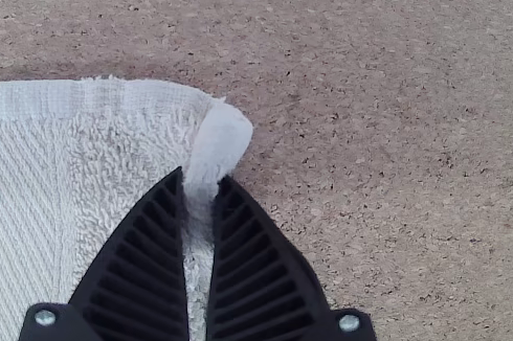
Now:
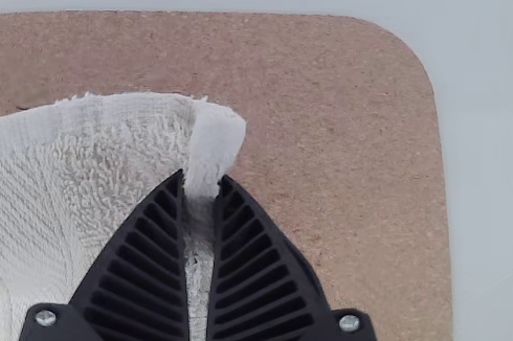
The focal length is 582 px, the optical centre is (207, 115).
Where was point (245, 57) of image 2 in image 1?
out of view
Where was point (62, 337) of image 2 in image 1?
on the gripper
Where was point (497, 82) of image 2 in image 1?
out of view
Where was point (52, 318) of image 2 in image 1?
on the gripper
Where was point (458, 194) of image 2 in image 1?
out of view
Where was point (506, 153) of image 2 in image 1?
out of view
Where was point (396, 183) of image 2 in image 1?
out of view
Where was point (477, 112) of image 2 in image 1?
out of view
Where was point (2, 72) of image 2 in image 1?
out of view
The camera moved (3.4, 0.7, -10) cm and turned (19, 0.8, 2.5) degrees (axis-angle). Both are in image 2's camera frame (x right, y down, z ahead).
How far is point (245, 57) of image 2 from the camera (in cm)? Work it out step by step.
Match in image 1: out of view, so can't triangulate
Depth by eye ≈ 25.2 cm
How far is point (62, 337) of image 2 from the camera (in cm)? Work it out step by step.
Match in image 1: it moves with the camera, so can't triangulate
Depth by eye ≈ 8.9 cm
